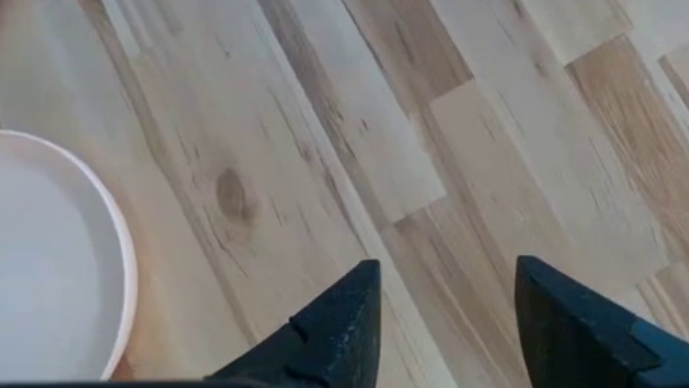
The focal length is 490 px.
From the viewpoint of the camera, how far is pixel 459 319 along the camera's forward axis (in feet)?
0.833

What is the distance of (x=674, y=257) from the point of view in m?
0.231

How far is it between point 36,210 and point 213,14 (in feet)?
0.528

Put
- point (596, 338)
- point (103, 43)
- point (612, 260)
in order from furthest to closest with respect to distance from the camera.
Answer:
point (103, 43) > point (612, 260) > point (596, 338)

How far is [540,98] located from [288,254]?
16.4 cm

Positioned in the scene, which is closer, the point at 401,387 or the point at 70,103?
the point at 401,387

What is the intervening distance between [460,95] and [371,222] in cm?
8.6

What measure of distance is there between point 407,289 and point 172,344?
13.9 centimetres

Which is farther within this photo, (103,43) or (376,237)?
(103,43)

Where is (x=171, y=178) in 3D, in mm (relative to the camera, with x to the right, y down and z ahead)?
(-101, -9, 303)

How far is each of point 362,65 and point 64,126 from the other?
0.627 feet

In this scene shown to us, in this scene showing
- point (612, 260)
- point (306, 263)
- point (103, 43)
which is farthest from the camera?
point (103, 43)

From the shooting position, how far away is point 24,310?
31.4 centimetres

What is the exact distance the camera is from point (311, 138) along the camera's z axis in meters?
0.285

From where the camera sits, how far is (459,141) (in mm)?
264

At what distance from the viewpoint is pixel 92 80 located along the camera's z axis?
1.062 ft

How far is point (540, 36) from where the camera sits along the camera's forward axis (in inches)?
10.20

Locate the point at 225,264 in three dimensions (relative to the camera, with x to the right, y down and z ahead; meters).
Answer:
(-0.067, 0.040, 0.289)

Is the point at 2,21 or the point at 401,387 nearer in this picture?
the point at 401,387

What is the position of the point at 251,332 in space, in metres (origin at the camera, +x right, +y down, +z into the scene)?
(-0.051, 0.078, 0.281)

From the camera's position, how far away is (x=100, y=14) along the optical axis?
328 mm

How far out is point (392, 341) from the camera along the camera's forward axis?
261 mm

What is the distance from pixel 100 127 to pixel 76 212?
53 mm
